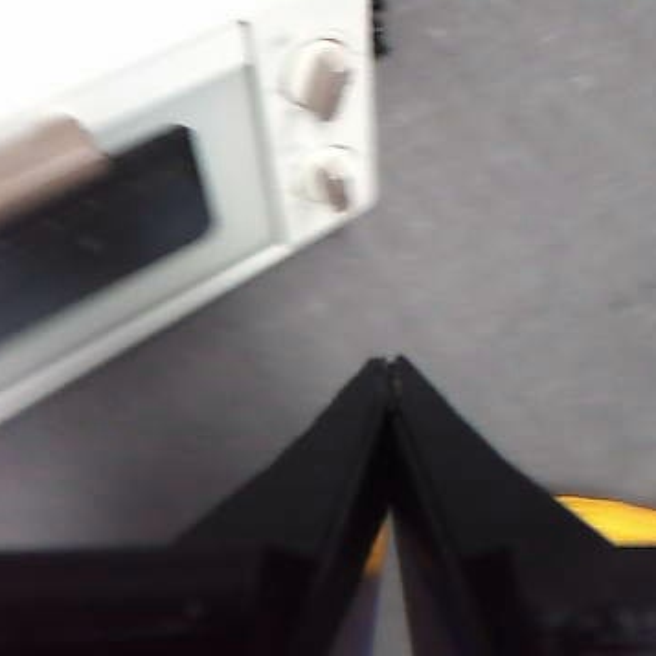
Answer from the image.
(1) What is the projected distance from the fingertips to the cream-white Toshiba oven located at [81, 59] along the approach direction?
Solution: 23.2 centimetres
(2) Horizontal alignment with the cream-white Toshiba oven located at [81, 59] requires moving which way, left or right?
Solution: left
